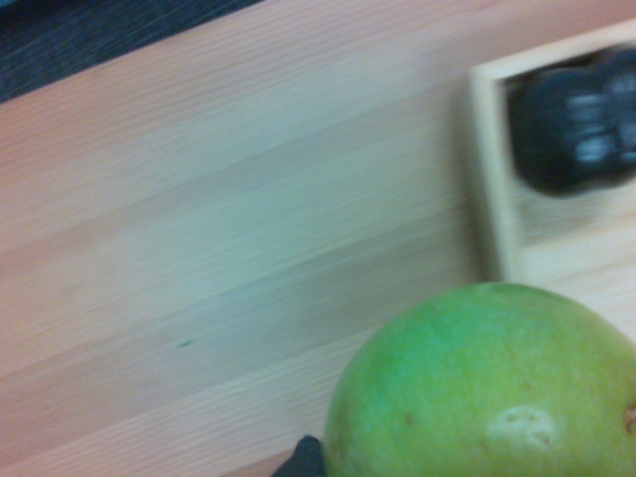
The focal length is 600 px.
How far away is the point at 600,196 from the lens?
0.283 metres

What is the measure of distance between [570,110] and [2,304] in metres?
0.271

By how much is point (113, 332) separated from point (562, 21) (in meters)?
0.261

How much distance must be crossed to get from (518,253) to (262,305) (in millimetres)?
121

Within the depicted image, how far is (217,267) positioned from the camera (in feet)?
0.964

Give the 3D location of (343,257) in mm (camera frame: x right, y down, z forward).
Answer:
(12, 12, 292)

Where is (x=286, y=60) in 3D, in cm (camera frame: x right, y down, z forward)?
(-1.6, -8.3, 29.2)

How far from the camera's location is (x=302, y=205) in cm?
29.2

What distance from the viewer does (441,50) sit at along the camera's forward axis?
0.289 meters

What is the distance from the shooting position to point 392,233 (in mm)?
291

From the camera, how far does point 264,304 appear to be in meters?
0.294

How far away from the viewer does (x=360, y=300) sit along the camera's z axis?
0.292 metres

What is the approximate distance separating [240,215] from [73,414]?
0.420ft

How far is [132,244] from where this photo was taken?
29.4cm

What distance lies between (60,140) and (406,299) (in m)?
0.186

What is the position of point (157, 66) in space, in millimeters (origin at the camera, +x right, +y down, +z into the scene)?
(-78, -81, 294)

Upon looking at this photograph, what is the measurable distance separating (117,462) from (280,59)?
21.3 cm

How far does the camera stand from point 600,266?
11.22 inches
